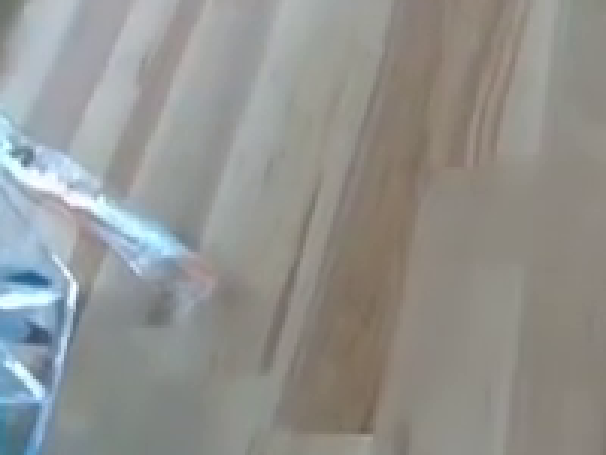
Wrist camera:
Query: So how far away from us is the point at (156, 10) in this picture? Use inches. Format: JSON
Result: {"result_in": 20.8}
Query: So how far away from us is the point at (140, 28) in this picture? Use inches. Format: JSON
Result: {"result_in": 20.6}
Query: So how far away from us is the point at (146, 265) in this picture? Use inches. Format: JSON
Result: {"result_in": 15.8}
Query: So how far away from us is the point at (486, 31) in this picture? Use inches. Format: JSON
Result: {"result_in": 17.1}
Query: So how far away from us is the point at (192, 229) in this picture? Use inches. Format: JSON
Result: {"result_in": 16.3}
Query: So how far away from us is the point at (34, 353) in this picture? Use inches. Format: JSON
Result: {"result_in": 15.0}
